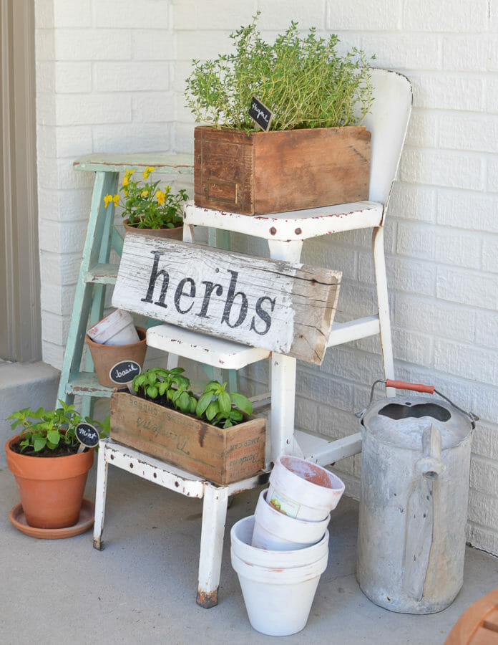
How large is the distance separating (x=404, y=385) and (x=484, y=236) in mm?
451

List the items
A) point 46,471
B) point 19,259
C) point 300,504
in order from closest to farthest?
point 300,504
point 46,471
point 19,259

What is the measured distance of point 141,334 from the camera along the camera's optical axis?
2.79 m

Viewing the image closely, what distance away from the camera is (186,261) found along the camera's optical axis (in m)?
2.24

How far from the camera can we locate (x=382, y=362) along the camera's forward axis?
2.60 metres

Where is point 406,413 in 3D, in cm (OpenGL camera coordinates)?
(40, -23, -222)

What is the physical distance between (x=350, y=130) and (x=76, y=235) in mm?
1105

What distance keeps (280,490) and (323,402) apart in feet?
2.67

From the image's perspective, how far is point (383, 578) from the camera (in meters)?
2.15

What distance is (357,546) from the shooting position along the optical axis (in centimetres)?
227

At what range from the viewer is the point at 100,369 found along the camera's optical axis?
2678 millimetres

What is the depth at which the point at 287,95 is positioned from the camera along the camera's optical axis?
7.16 feet

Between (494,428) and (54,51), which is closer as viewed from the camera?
(494,428)

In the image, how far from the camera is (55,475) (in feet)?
7.89

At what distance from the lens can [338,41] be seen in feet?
8.11

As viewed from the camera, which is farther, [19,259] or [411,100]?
[19,259]

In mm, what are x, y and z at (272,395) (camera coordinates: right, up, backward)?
(59, -180, -2162)

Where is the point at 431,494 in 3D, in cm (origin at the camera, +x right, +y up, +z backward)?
(43, -40, -205)

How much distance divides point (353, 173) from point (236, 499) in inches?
42.5

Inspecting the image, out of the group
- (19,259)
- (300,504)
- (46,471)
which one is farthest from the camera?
(19,259)

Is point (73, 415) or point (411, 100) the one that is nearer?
point (411, 100)

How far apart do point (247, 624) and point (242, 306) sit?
0.76m

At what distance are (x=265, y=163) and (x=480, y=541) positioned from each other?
121cm
